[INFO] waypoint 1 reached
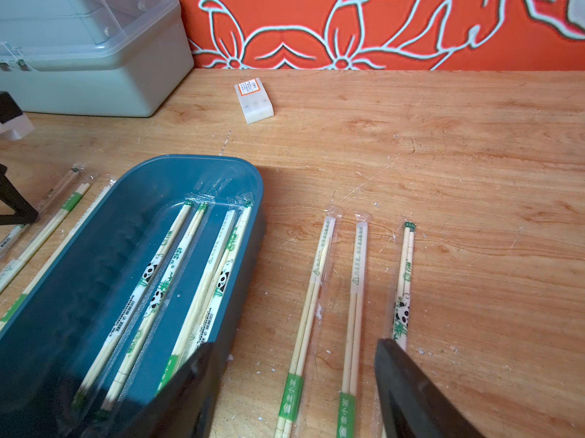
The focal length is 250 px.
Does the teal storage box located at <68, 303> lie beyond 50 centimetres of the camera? no
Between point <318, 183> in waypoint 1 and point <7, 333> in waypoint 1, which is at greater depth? Of point <318, 183> in waypoint 1 and point <7, 333> in waypoint 1, the one farther from the camera is point <318, 183> in waypoint 1.
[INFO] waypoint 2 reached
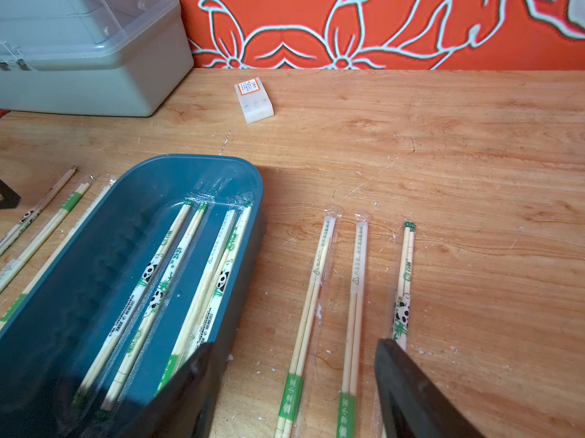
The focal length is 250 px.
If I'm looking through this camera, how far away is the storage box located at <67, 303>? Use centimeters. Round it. From where the picture was taken, the storage box located at <67, 303> is about 22 centimetres away.
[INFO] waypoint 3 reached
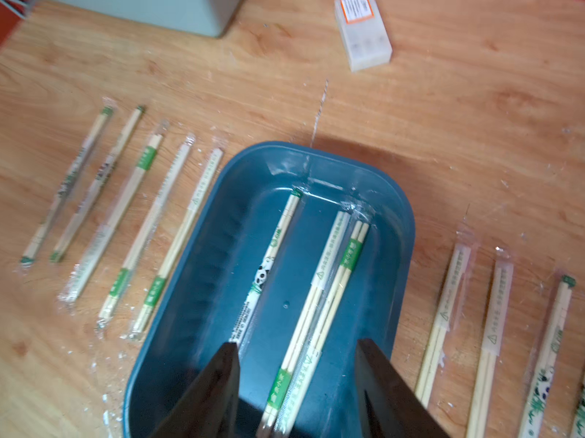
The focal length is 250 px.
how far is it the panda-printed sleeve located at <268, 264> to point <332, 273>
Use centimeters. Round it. Between the panda-printed sleeve located at <268, 264> and point <332, 273>, the distance is 6 centimetres.
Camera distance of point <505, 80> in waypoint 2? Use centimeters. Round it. Point <505, 80> in waypoint 2 is at a depth of 38 centimetres.
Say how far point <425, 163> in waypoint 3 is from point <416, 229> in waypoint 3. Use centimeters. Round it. A string stretched from point <425, 163> in waypoint 3 to point <416, 229> in waypoint 3 would measure 7 centimetres.
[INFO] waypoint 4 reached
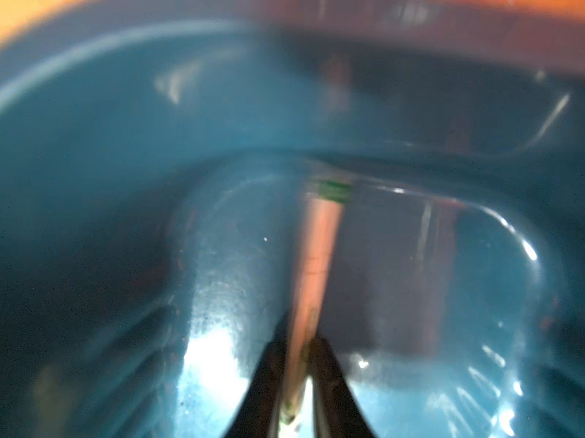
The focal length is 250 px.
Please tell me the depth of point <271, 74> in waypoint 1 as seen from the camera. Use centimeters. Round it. The camera sees point <271, 74> in waypoint 1 at a depth of 49 centimetres.
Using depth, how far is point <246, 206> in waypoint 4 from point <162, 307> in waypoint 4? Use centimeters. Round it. The segment joining point <246, 206> in waypoint 4 and point <162, 307> in waypoint 4 has a length of 5 centimetres.
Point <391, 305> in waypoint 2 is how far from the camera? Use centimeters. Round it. Judging by eye, point <391, 305> in waypoint 2 is 22 centimetres from the camera.
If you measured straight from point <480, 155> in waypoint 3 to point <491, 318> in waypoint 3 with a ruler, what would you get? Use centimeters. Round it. Taking depth into account, point <480, 155> in waypoint 3 and point <491, 318> in waypoint 3 are 15 centimetres apart.
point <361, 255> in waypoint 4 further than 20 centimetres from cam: no
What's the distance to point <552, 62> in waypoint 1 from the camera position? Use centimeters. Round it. From the lens, point <552, 62> in waypoint 1 is about 38 centimetres away.
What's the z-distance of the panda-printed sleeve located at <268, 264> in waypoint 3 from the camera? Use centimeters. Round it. The distance between the lens and the panda-printed sleeve located at <268, 264> in waypoint 3 is 25 centimetres.
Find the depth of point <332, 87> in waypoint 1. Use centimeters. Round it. Point <332, 87> in waypoint 1 lies at roughly 43 centimetres from the camera.
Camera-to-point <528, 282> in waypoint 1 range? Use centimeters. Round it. Looking through the camera, point <528, 282> in waypoint 1 is about 22 centimetres away.
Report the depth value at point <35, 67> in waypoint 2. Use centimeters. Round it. Along the camera's viewing axis, point <35, 67> in waypoint 2 is 39 centimetres out.
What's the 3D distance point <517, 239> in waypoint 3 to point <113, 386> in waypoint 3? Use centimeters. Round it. The vector from point <517, 239> in waypoint 3 to point <113, 386> in waypoint 3 has a length of 41 centimetres.
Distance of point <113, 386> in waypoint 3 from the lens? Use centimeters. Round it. The distance between the camera and point <113, 386> in waypoint 3 comes out to 24 centimetres.
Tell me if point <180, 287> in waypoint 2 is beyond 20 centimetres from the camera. yes
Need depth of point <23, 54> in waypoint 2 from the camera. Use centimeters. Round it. The estimated depth of point <23, 54> in waypoint 2 from the camera is 38 centimetres.
